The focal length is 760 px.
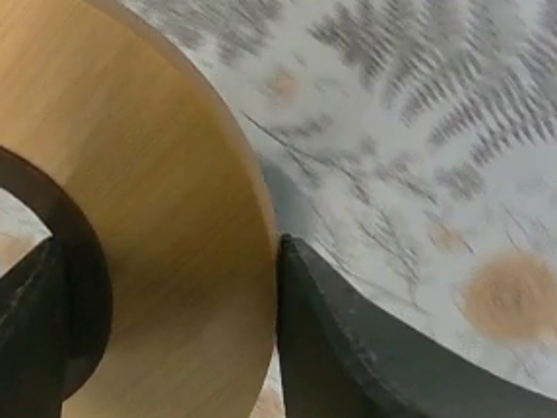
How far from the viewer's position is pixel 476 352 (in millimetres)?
401

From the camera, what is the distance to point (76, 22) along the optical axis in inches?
4.70

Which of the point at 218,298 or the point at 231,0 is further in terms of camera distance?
the point at 231,0

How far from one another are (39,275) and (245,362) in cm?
4.3

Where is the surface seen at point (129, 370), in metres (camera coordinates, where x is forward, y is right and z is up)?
(0.143, -0.028, -0.030)

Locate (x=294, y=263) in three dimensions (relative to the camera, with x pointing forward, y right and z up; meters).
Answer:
(0.129, 0.002, -0.009)

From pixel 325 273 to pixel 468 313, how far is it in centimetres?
29.0

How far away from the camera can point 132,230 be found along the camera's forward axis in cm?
13.2

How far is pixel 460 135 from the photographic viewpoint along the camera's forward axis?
38.4cm

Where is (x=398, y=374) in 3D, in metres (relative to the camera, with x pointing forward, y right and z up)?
(0.084, 0.012, -0.017)

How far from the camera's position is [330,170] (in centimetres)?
39.0

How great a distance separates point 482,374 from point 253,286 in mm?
56

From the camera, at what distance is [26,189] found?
13.0 centimetres

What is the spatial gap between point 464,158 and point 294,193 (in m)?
0.085

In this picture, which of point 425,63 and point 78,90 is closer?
point 78,90

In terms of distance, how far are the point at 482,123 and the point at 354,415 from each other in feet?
1.042

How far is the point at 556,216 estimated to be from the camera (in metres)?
0.388

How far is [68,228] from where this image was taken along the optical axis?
13.2 cm

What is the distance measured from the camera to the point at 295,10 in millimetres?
378

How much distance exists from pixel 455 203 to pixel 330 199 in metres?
0.060

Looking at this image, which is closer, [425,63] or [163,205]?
[163,205]
